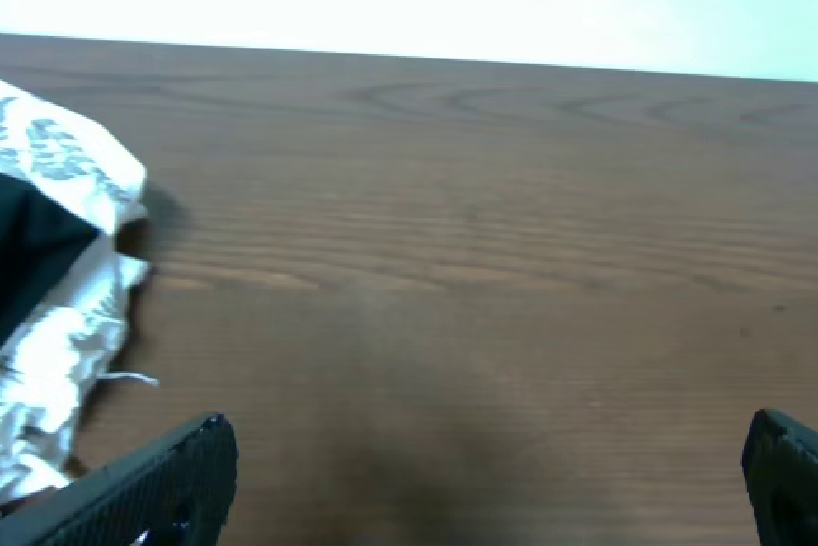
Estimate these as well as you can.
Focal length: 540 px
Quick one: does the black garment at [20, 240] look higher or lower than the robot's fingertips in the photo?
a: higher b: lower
a
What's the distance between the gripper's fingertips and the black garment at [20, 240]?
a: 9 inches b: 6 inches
a
